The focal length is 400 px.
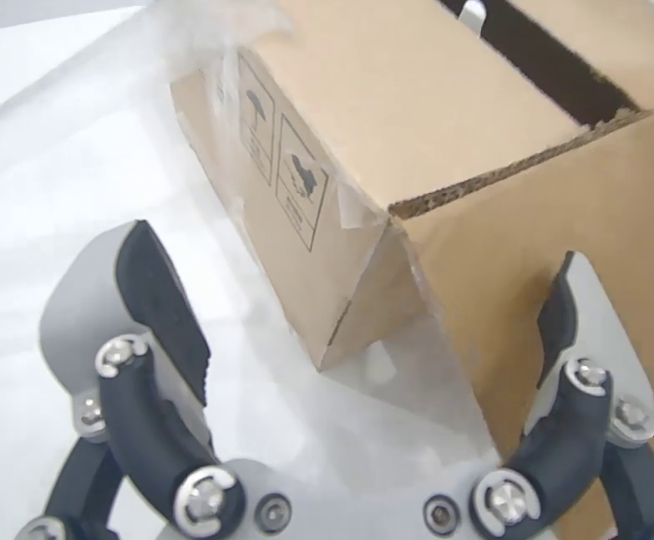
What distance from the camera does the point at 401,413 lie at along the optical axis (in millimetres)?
246

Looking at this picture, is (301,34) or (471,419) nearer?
(301,34)

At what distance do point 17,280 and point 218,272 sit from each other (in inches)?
4.72

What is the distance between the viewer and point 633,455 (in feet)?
0.252

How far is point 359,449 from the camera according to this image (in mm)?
234

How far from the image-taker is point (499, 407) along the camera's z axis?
0.382 feet

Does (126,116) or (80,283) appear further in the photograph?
(126,116)

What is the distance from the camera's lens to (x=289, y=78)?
0.459 feet

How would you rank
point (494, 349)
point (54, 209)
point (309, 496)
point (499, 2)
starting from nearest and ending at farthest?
point (309, 496) < point (494, 349) < point (499, 2) < point (54, 209)

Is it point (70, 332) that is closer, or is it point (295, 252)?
point (70, 332)

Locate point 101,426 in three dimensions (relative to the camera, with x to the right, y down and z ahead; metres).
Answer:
(-0.046, 0.032, 0.086)

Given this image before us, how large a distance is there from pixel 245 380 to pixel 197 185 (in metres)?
0.150

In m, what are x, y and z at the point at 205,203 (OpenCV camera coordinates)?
(-0.089, -0.049, 0.296)

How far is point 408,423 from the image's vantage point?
244mm

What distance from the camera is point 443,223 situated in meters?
0.114

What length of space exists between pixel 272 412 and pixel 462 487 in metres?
0.187

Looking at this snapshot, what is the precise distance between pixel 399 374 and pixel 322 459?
6.8cm

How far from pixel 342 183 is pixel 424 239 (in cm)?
3.3

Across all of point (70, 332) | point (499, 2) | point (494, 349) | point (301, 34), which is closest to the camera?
point (70, 332)

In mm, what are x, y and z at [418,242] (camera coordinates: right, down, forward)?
(26, -8, 110)

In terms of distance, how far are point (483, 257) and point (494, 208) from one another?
0.054 ft

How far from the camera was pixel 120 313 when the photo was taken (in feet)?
0.289

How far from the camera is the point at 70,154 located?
0.990 feet
